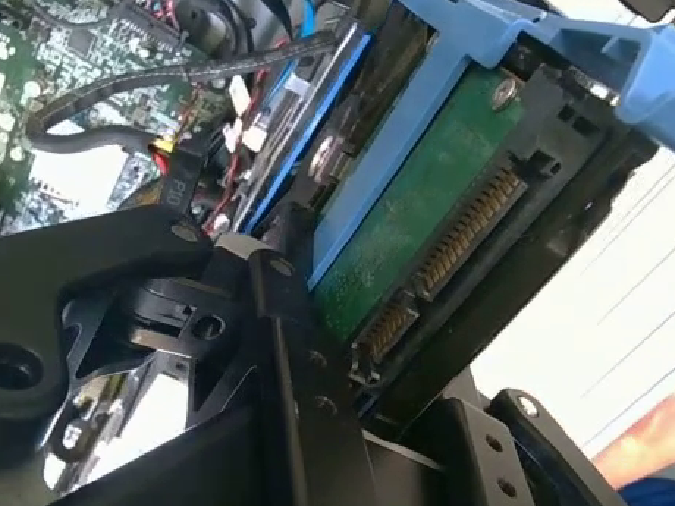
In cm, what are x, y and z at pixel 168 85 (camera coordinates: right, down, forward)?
(-9.2, -9.1, 31.5)

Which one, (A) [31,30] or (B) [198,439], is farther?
(A) [31,30]

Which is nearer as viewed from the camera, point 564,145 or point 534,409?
point 564,145

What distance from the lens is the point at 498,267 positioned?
0.324 ft

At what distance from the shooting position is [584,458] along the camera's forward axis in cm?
11.0

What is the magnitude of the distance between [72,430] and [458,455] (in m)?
0.365

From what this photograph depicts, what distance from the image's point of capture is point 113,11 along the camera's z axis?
0.966ft

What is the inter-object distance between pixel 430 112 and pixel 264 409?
6.6 centimetres

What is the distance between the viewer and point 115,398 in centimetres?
36.5

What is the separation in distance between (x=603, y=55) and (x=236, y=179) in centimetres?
21.1

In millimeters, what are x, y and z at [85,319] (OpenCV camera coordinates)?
(-41, 11, 92)

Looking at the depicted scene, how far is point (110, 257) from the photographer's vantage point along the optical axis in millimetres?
91

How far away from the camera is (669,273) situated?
1.278 feet

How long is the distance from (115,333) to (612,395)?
0.428 meters

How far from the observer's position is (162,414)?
23.7 centimetres

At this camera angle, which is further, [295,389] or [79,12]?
[79,12]

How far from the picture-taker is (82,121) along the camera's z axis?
0.322 meters

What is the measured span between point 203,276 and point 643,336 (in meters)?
0.391

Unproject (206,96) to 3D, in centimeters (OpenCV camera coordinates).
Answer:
(-7.2, -8.5, 31.7)

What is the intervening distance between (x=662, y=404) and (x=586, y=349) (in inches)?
9.02

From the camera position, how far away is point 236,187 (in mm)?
278

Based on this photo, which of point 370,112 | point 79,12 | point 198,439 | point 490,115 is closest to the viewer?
point 198,439

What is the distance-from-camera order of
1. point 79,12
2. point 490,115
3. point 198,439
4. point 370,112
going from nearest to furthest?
point 198,439, point 490,115, point 370,112, point 79,12
